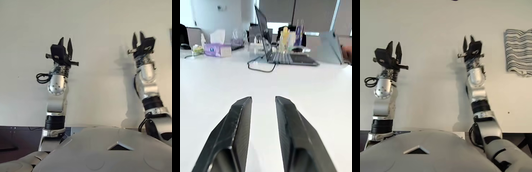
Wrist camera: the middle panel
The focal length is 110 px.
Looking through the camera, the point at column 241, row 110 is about seven centimetres away.
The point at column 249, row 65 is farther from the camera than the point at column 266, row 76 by eleven centimetres.
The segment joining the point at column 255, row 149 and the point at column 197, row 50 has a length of seventy-six centimetres.
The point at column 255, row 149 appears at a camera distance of fourteen centimetres.
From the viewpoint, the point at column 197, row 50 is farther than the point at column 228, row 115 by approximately sixty-three centimetres.
